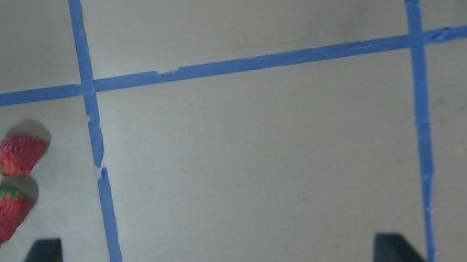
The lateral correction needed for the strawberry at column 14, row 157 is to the left.
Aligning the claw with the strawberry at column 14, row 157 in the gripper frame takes 13.1 cm to the left and 3.1 cm down.
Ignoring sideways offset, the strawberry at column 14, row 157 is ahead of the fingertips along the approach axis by 20.6 cm.
